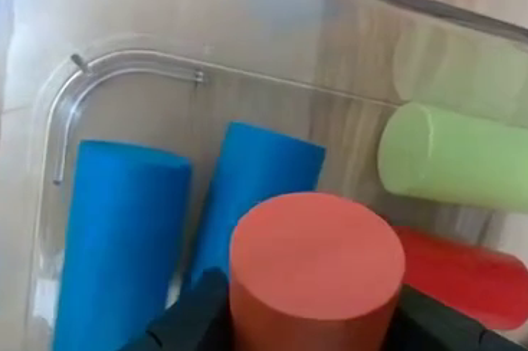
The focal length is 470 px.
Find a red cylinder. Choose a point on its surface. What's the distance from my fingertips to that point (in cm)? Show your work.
Where the fingertips would meet: pixel (296, 294), depth ≈ 11.0 cm
Red cylinder: pixel (317, 259), depth ≈ 7.9 cm
Forward = object depth − fingertip depth = 7.9 − 11.0 = -3.1 cm
Right of the fingertips ≈ 0.1 cm
Down from the fingertips ≈ -1.1 cm
Distance = √(forward² + right² + down²) = √((-3.1)² + 0.1² + (-1.1)²) = 3.3 cm
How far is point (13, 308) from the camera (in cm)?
13.9
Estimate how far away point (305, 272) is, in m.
0.077
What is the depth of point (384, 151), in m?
0.149
